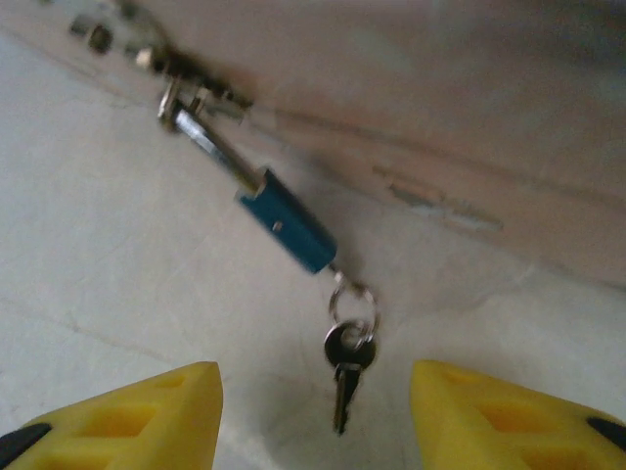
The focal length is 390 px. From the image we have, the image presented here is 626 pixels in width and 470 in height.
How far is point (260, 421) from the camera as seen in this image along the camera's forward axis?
0.109 metres

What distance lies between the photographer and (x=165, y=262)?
0.125m

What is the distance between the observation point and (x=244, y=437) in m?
0.110

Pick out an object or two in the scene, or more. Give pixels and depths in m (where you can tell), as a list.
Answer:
- padlock [289,220]: 0.084 m
- table [88,245]: 0.135 m
- shackle [210,143]: 0.061 m
- hasp [156,64]
- ring [352,305]

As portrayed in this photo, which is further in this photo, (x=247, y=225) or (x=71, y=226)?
(x=71, y=226)

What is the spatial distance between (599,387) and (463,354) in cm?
2.9

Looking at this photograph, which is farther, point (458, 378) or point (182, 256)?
point (182, 256)

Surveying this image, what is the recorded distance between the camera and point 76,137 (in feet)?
0.470

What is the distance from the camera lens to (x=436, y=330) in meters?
0.099

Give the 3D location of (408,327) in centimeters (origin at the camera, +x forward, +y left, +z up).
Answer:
(10.1, -2.6, -2.4)

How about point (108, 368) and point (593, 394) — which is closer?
point (593, 394)

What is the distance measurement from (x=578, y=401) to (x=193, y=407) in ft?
0.283

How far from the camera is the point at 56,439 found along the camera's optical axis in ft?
0.198

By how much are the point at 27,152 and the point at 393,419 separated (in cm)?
16.3

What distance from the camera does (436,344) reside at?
0.323 ft

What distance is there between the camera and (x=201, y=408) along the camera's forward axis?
0.080 m

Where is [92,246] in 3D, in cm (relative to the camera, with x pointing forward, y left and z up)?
(13.5, 7.6, -0.4)
